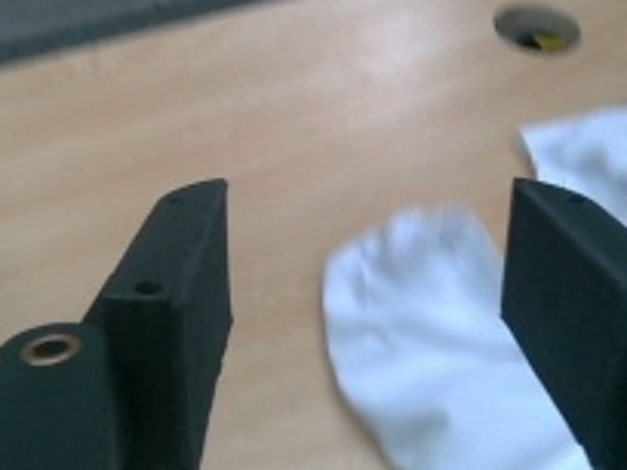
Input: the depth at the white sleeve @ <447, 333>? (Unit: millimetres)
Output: about 256 mm
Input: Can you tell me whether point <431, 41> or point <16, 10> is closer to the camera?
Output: point <431, 41>
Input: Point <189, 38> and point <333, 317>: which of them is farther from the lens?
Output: point <189, 38>
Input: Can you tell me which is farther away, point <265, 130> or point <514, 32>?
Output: point <514, 32>
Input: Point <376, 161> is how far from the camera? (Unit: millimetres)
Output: about 310 mm
